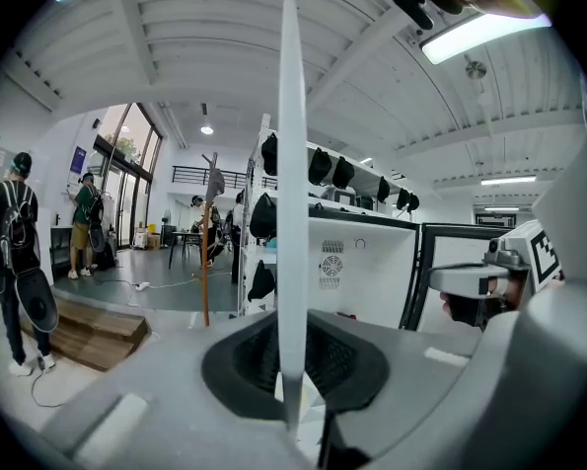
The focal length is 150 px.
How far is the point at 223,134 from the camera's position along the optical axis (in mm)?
4497

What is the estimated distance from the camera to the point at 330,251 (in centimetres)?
57.9

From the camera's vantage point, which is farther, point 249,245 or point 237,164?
point 237,164

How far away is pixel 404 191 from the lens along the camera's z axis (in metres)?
1.52

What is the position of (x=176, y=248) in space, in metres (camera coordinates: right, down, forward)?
(-3.505, 0.391, 3.748)

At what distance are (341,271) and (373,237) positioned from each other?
191 mm

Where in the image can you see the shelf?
(267, 185)

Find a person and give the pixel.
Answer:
[25,193]

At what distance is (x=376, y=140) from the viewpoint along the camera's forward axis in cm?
220.1

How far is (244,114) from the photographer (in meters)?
3.54

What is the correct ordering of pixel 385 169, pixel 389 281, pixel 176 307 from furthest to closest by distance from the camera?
pixel 385 169
pixel 176 307
pixel 389 281

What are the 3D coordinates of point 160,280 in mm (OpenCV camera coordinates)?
(-2118, 730, 1831)

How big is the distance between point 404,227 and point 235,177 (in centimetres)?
628.9

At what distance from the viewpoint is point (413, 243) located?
1.286ft

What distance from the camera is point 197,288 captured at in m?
1.85

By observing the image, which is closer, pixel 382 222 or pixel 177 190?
pixel 382 222

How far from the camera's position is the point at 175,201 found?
467.9 cm

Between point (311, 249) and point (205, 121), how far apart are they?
5842mm

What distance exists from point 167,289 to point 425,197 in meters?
6.09
